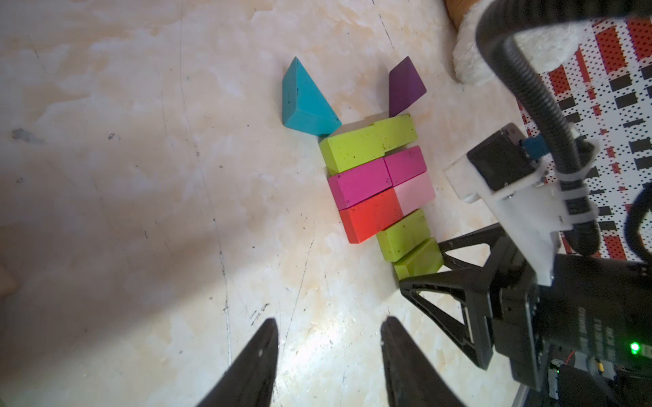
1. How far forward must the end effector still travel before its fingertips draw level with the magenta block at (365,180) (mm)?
131 millimetres
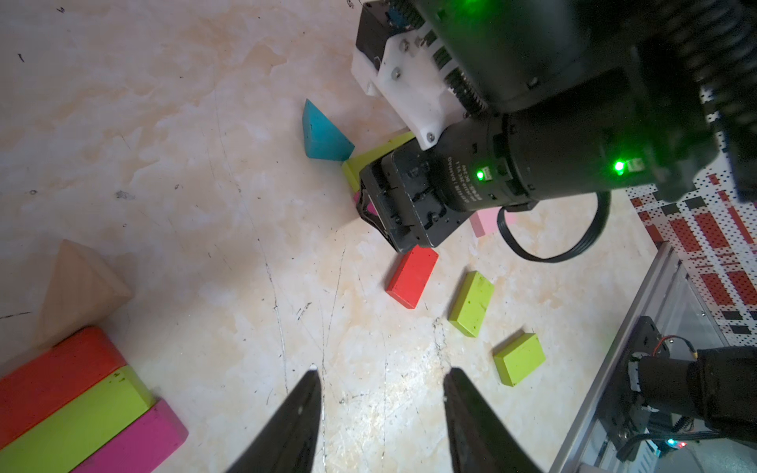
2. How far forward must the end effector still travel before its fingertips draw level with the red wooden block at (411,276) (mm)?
151 millimetres
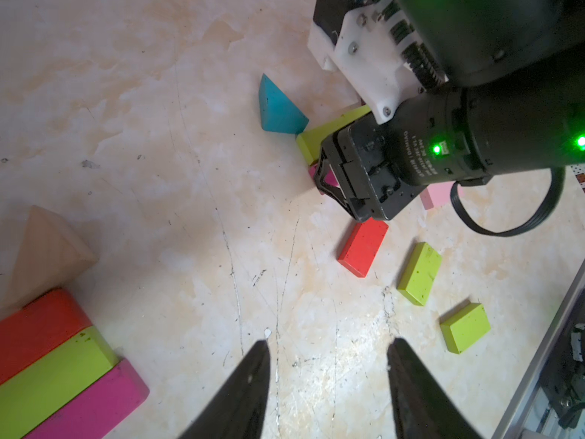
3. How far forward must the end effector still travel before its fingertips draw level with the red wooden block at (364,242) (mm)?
155 millimetres
